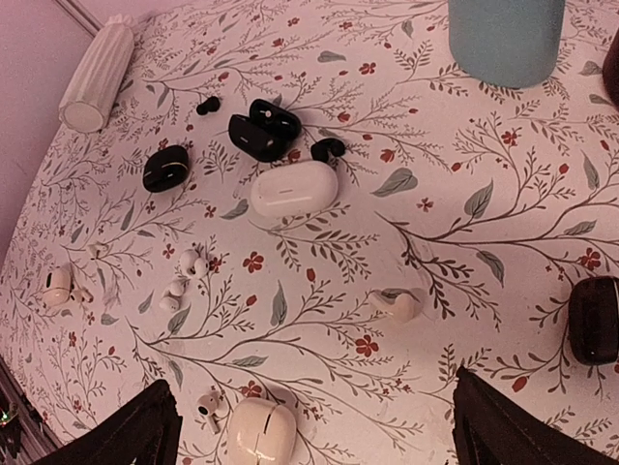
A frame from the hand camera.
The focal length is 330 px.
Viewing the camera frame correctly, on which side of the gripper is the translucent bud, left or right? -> right
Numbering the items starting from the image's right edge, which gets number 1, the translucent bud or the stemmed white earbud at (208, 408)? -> the translucent bud
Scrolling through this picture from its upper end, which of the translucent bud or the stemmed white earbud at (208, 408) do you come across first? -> the translucent bud
